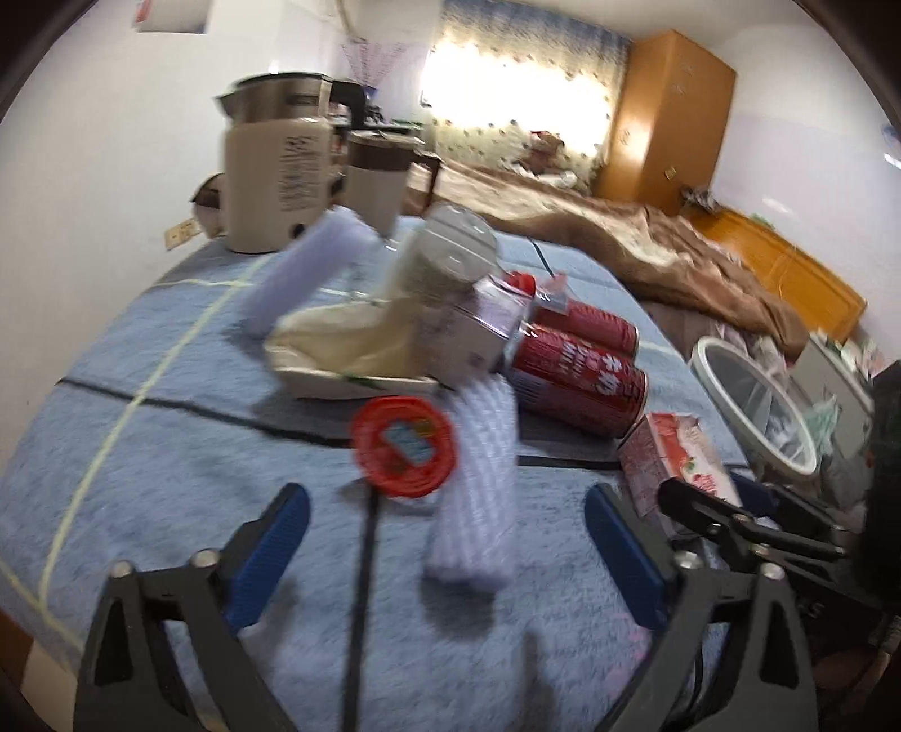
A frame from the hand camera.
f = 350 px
Is the red round lid seen at [401, 438] small enough across to fit a 1 inch opening?

No

